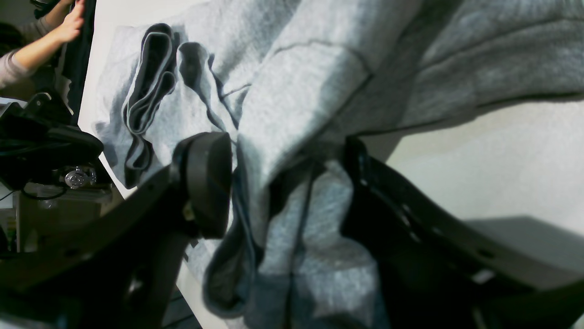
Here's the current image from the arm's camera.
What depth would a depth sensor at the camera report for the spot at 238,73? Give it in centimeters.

15.3

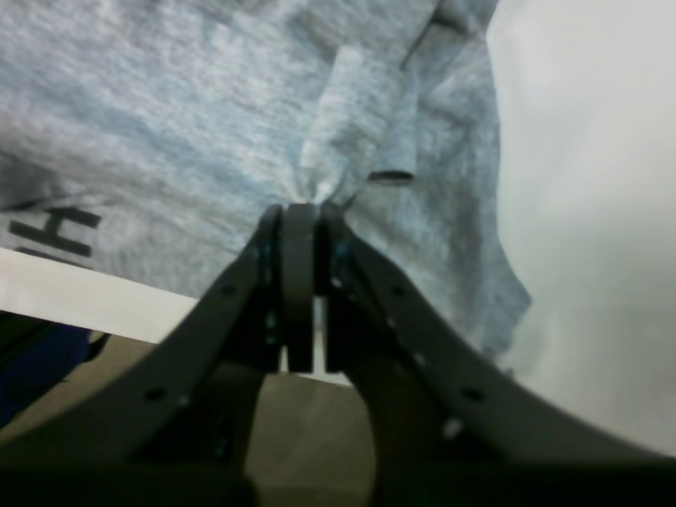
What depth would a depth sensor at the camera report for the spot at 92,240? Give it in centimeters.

17.7

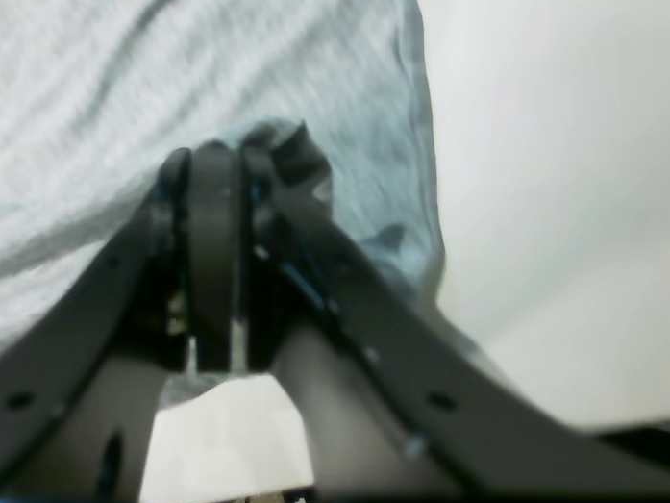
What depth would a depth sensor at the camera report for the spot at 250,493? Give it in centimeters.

20.3

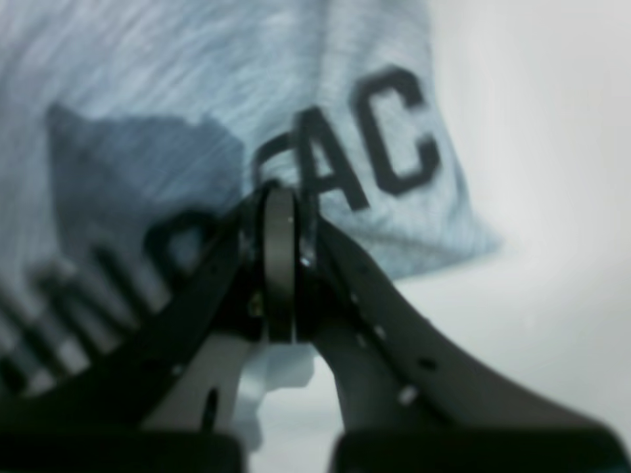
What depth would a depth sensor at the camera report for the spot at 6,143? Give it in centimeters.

10.7

